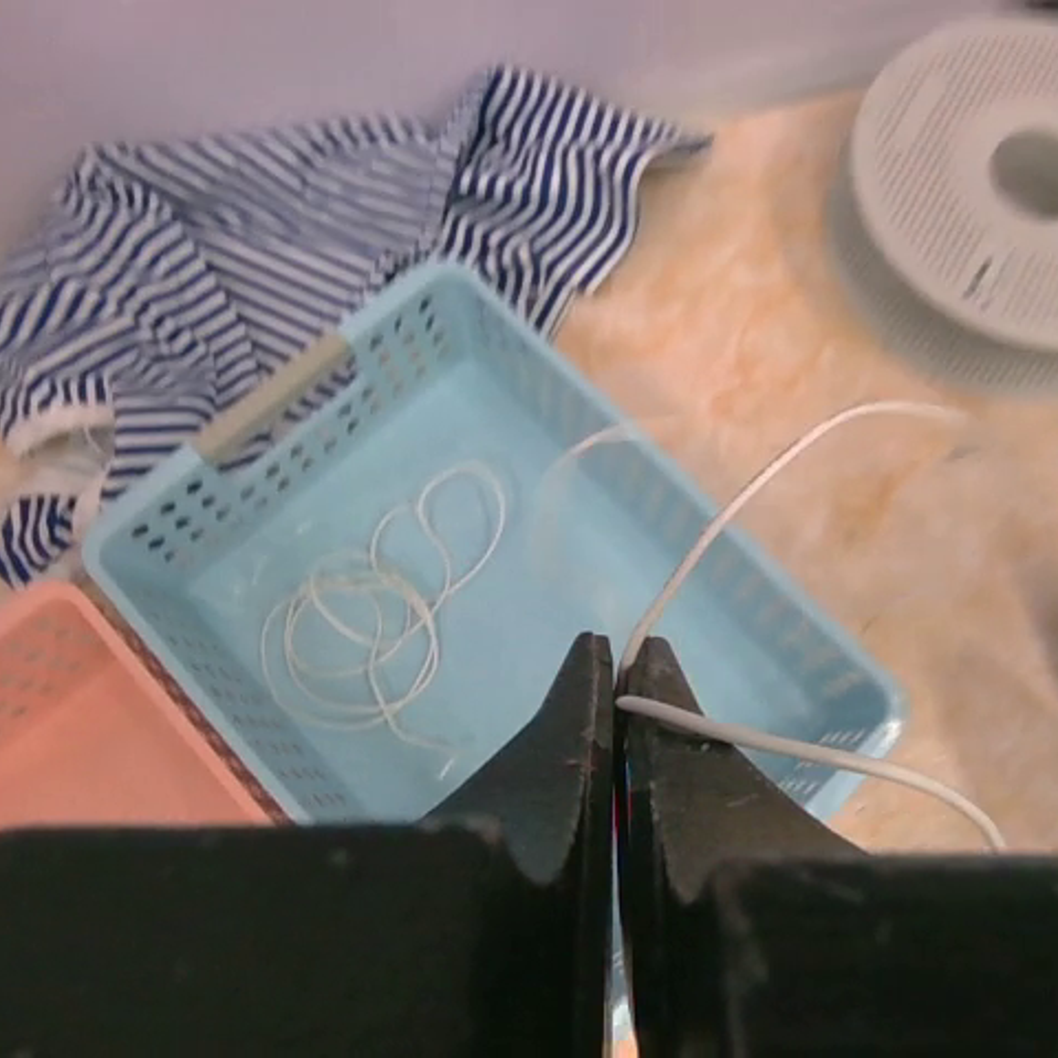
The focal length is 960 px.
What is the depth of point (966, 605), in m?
0.489
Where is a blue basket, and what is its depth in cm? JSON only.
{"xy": [444, 391], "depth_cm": 50.5}
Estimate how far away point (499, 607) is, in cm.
47.6
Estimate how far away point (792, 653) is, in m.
0.446
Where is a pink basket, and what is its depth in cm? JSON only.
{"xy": [62, 743], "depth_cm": 44.8}
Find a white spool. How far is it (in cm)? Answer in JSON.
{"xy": [1034, 210], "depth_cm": 50.2}
